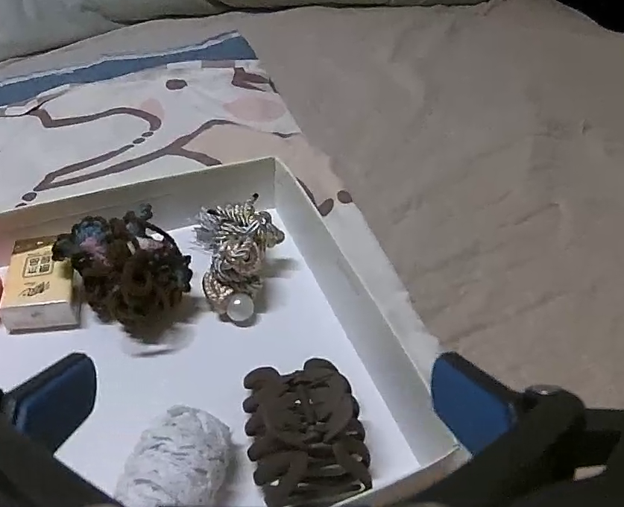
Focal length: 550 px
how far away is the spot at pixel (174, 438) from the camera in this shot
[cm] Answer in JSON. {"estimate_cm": 25.7}
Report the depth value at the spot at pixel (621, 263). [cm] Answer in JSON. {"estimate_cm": 44.9}
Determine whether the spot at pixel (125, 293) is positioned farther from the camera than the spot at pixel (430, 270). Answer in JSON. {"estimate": false}
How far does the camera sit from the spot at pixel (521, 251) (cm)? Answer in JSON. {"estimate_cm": 45.8}
